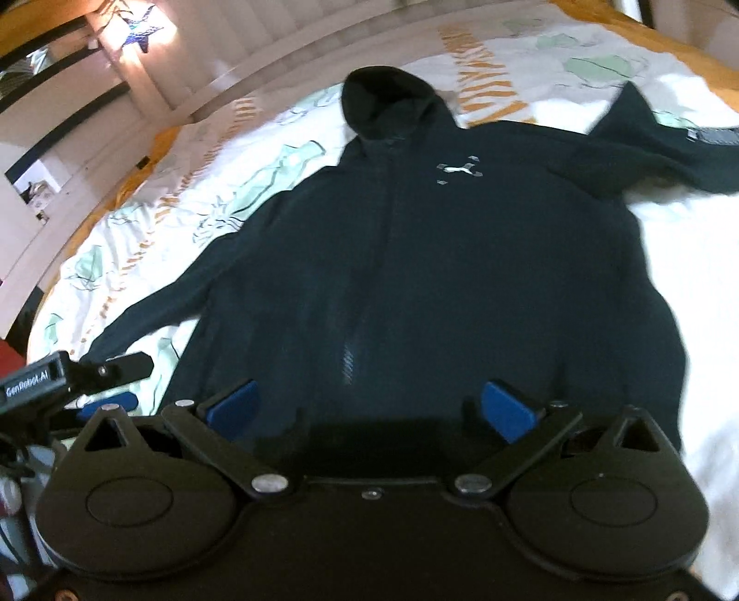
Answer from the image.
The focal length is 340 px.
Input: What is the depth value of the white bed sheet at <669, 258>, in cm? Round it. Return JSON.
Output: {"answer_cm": 18}
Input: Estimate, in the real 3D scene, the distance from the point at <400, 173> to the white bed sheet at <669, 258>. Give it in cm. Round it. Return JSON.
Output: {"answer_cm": 29}
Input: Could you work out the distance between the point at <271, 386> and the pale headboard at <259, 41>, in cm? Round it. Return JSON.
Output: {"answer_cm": 135}
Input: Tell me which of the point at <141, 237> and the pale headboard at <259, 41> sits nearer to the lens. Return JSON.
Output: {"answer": "point at <141, 237>"}
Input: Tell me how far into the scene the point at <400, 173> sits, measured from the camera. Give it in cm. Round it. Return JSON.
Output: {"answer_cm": 37}
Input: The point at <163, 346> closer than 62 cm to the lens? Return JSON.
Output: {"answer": true}
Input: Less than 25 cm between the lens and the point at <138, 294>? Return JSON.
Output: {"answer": false}
